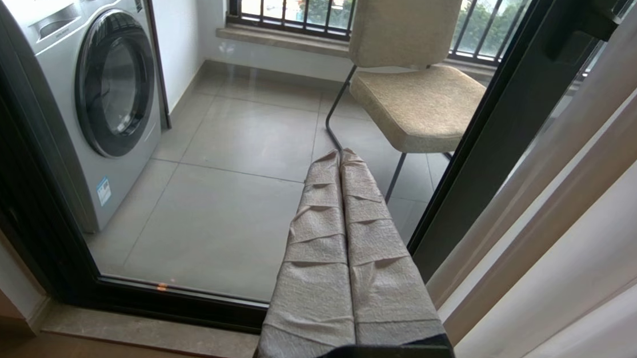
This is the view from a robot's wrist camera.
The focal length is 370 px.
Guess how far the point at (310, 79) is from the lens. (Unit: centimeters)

175.5 cm

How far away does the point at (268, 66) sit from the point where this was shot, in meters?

1.718 m

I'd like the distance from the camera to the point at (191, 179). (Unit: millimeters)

1323 mm

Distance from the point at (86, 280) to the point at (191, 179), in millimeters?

477 mm

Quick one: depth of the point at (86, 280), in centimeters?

97.0 cm

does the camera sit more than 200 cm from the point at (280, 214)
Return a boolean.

False

